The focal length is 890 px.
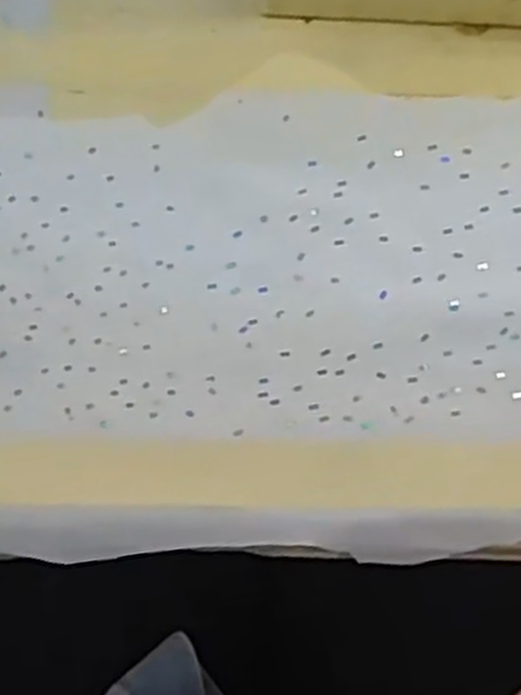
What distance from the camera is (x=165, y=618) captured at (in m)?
0.371

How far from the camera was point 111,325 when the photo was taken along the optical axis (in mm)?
215

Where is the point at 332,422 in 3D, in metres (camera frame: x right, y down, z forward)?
(0.017, 0.017, 0.211)

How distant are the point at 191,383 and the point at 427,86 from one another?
0.313 ft

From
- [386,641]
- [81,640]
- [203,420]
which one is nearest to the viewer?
[203,420]

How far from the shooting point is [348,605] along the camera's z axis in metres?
0.438

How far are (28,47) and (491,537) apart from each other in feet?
0.546

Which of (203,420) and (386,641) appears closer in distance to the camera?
(203,420)

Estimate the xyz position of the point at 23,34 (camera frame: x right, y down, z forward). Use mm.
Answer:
(-61, -81, 224)

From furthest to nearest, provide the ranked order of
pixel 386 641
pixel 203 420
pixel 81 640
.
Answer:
1. pixel 386 641
2. pixel 81 640
3. pixel 203 420

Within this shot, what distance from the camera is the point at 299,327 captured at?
21.5 centimetres

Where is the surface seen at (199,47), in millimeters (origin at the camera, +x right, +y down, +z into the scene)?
(-16, -77, 223)

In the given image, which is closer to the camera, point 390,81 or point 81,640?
point 390,81

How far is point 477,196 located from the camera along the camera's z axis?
0.219 meters

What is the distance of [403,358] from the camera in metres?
0.214

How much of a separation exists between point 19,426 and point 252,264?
67mm

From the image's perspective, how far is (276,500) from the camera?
20.9 cm

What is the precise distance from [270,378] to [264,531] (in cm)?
3.5

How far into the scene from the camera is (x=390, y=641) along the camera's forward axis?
440mm

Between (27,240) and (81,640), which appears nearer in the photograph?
(27,240)

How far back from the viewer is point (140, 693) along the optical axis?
34.3cm

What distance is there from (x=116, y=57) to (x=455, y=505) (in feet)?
0.453

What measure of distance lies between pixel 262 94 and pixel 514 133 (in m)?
0.064
